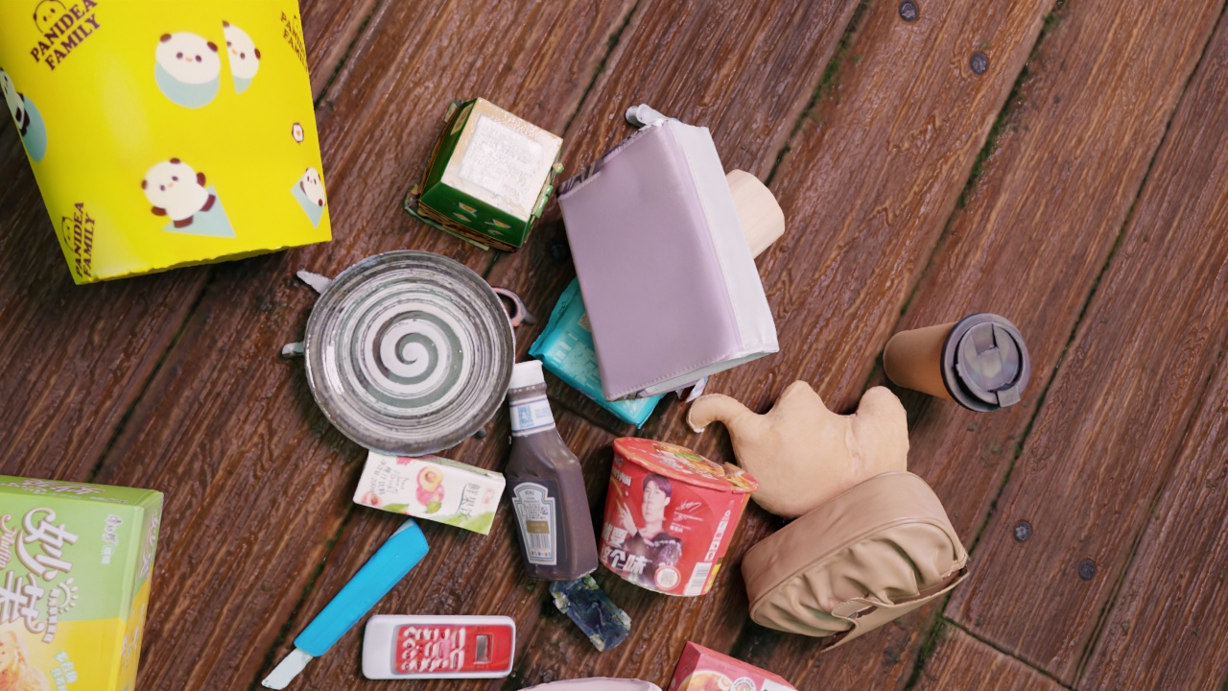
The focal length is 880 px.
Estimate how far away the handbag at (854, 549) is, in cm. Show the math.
Edge pixels: (748, 615), (946, 513)
Actual size: about 20.8 cm
Size in pixels = sqrt((946 - 748)^2 + (615 - 513)^2) = 223 px
Depth = focal length * actual size / size in pixels = 880 * 20.8 / 223 = 82.1 cm
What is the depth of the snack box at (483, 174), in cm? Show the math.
Edge pixels: (515, 115), (457, 237)
Actual size: about 11.6 cm
Size in pixels = sqrt((515 - 457)^2 + (237 - 115)^2) = 135 px
Depth = focal length * actual size / size in pixels = 880 * 11.6 / 135 = 75.6 cm
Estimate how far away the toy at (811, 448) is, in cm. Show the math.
Edge pixels: (691, 429), (899, 399)
Actual size: about 20.6 cm
Size in pixels = sqrt((899 - 691)^2 + (429 - 399)^2) = 210 px
Depth = focal length * actual size / size in pixels = 880 * 20.6 / 210 = 86.3 cm
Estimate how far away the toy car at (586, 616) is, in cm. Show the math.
Edge pixels: (554, 581), (616, 647)
Actual size: about 8.5 cm
Size in pixels = sqrt((616 - 554)^2 + (647 - 581)^2) = 91 px
Depth = focal length * actual size / size in pixels = 880 * 8.5 / 91 = 82.2 cm
